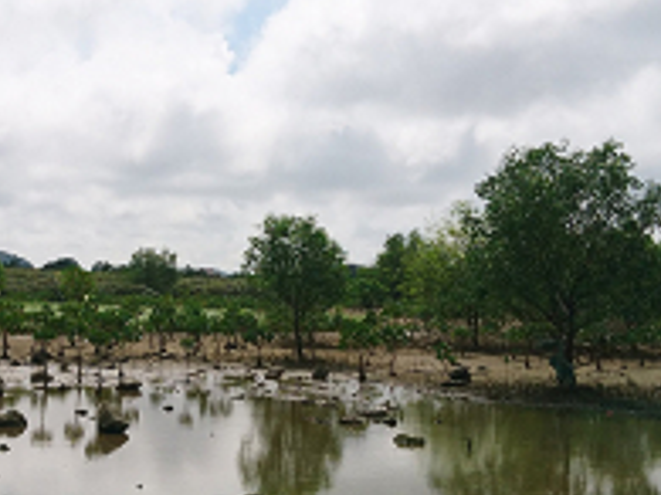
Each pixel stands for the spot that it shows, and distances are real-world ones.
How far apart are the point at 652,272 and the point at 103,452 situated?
2473 centimetres

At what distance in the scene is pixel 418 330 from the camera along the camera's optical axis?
74.2 meters

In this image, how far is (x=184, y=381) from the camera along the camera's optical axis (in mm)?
40869

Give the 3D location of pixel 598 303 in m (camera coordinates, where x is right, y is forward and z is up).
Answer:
(10.67, 38.50, -2.46)

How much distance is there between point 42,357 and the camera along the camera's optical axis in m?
44.6

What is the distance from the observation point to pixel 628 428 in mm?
29452

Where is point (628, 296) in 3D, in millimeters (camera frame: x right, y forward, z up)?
(11763, 38264, -2158)

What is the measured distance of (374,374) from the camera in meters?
45.2

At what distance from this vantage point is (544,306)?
38.7 m

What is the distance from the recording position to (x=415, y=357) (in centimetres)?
5379

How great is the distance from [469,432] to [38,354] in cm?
2730

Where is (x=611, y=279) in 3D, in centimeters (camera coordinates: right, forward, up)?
(1093, 3769, -145)

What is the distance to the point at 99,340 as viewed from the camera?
138 ft

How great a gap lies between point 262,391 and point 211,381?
4.75m

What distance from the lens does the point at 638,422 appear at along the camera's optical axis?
31.1 metres

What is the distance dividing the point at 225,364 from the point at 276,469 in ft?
96.2

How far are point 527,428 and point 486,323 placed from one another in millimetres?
28220

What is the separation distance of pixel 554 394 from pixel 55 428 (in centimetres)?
2104
